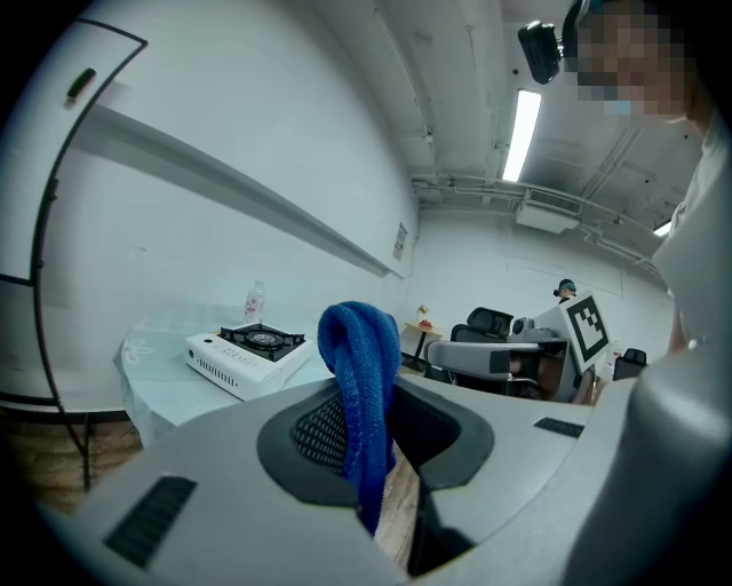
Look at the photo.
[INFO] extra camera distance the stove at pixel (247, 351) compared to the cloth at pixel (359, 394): 31.0 centimetres.
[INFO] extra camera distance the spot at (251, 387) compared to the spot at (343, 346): 20.6 centimetres.
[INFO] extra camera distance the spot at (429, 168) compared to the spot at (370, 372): 213.8 centimetres.
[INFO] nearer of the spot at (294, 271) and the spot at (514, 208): The spot at (294, 271).
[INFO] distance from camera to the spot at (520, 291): 235.9 centimetres.
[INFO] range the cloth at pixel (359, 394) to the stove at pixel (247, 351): 44.9 centimetres.
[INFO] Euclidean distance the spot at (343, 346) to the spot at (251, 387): 35.4 centimetres.
